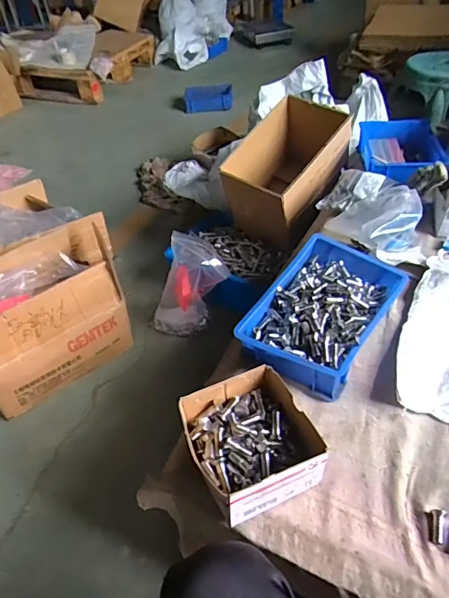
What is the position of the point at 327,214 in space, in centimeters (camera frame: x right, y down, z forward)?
(23.4, -19.2, 100.6)

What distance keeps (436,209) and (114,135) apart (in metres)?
1.912

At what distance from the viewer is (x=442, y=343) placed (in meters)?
0.700

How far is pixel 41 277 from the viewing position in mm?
1113

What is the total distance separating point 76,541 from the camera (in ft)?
2.725

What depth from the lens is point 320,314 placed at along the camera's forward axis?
66.8 cm

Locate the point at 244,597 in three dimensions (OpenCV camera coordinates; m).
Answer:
(0.017, 0.257, 0.378)

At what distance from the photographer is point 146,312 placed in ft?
4.120

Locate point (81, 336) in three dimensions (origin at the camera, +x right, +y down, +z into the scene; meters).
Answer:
(-0.334, 0.088, 1.031)

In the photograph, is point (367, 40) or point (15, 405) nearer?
point (15, 405)

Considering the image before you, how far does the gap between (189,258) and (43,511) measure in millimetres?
637

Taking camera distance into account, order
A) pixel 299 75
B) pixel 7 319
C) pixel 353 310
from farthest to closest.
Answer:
pixel 299 75 → pixel 7 319 → pixel 353 310

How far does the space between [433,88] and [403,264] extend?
124.1 centimetres

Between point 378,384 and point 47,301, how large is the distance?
0.692 m

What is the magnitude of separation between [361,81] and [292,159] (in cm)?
56.9

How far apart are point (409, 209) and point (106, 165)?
1.593 m

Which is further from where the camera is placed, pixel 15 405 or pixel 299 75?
pixel 299 75

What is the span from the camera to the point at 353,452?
58.7 cm

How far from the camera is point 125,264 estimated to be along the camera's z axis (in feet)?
5.065

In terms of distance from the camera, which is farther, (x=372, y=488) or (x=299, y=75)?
(x=299, y=75)

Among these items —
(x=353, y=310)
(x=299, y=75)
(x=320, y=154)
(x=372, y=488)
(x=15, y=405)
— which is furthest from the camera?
(x=299, y=75)

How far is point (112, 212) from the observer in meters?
1.750

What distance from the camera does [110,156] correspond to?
2177 millimetres
